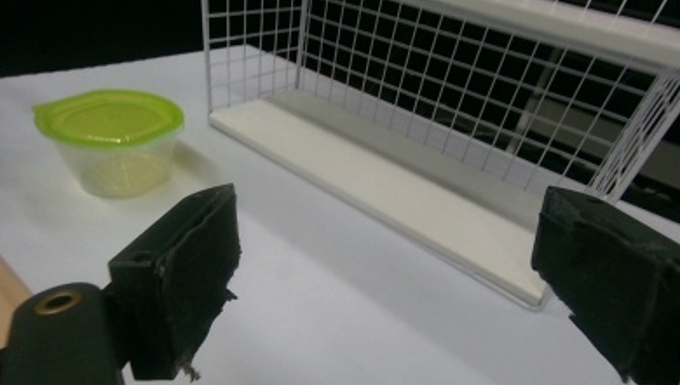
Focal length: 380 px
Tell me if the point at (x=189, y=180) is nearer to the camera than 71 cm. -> yes
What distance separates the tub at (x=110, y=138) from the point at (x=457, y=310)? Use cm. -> 29.5 cm
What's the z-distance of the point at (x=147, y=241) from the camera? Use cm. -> 7.2 cm
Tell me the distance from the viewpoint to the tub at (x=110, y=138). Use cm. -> 29.1 cm
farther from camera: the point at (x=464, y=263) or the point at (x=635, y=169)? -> the point at (x=464, y=263)
